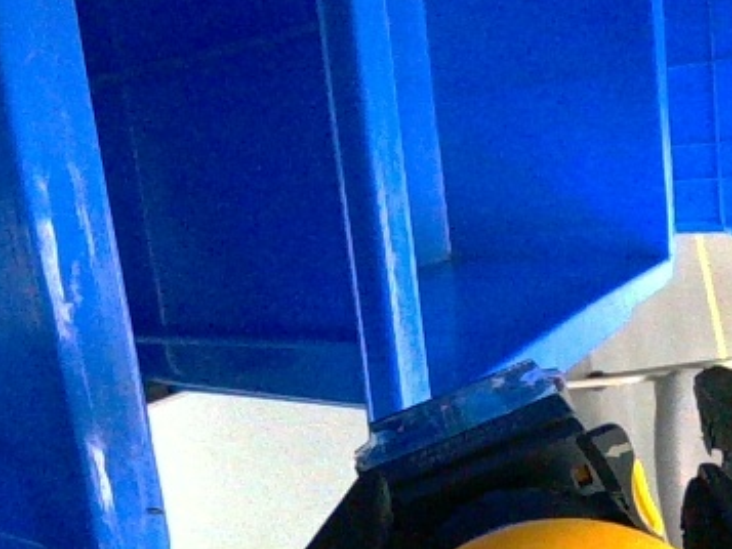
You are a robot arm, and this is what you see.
Q1. How much farther from the camera is pixel (156, 521) than pixel (452, 525) (millimeters)? Return JSON.
A1. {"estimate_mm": 101}

Q2. Pixel (433, 533) is less than 54 millimetres from camera, true? Return JSON.
A2. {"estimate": false}

Q3. Between pixel (427, 523) and pixel (433, 533), how far is it (millimeters)? Return JSON.
A3. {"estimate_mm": 2}

Q4. Any idea how far pixel (156, 521) is from pixel (74, 306) (millimeters)? Return JSON.
A4. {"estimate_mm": 53}

Q5. Could you work out the distance between pixel (603, 85) and pixel (452, 525) (millimeters)? Return JSON.
A5. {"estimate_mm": 469}

Q6. Would pixel (74, 306) be more than 100 millimetres from the camera in this shot? Return JSON.
A6. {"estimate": true}

Q7. So which is further, pixel (122, 539) or pixel (603, 85)? Return JSON.
A7. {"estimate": "pixel (603, 85)"}

Q8. Where along the depth axis is pixel (427, 523), counting from the camera (millimeters)? Return JSON.
A8. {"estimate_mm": 92}

